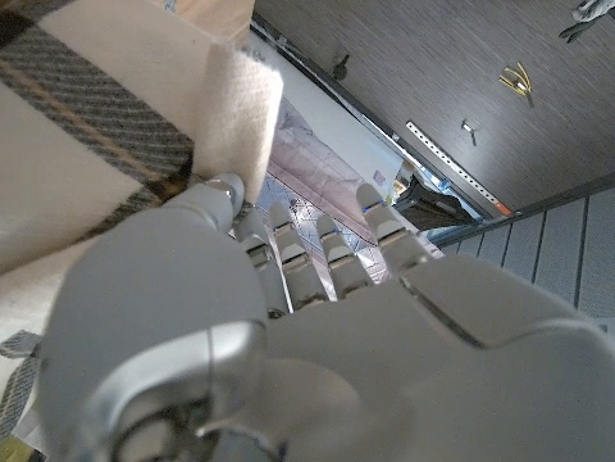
Say whether the point at 606,73 sits closer to the lens than the point at 415,155 does. Format: JSON -> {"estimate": true}
Camera-to-point at 604,40 range? In m, please. Format: JSON -> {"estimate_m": 1.20}
Which one's further back, the point at 404,203 or the point at 525,64? Format: JSON -> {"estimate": "point at 404,203"}
i need the depth for the point at 600,181
In m, please. Format: JSON -> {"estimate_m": 1.59}
Tell me how far into the scene the point at 410,134 sits, measured from the camera. In m, please. Format: JSON -> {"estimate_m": 1.84}
